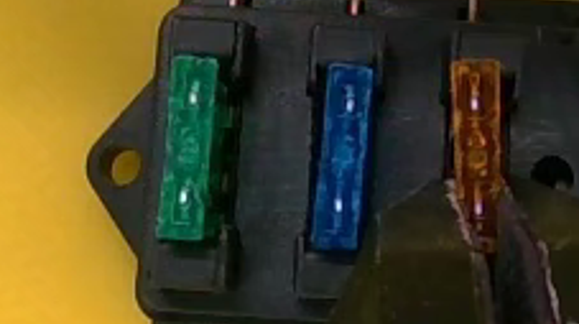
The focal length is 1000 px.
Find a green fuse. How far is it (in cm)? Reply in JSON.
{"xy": [197, 116], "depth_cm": 11.6}
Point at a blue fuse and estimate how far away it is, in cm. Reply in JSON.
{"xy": [350, 82], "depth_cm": 11.9}
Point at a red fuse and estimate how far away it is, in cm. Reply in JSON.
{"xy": [475, 77], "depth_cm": 11.3}
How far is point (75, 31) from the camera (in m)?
0.139
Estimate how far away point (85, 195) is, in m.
0.136
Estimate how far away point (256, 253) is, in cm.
11.9
